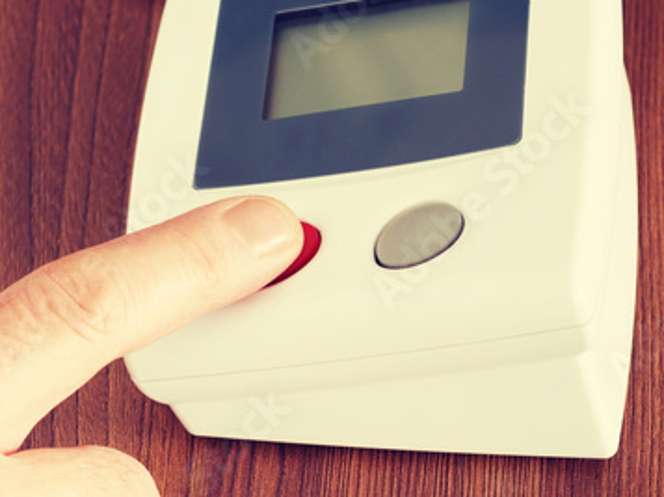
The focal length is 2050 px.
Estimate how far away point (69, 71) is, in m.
0.539
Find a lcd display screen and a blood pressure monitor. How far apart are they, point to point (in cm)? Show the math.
Lcd display screen: pixel (367, 53), depth ≈ 47.9 cm
Blood pressure monitor: pixel (404, 175), depth ≈ 45.5 cm
Difference across the image ≈ 3.1 cm
Depth difference = 47.9 - 45.5 = 2.4 cm
Total distance = √(difference across the image² + depth difference²) = √(3.1² + 2.4²) = 3.9 cm
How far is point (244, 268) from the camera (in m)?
0.439
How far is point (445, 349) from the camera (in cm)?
44.0
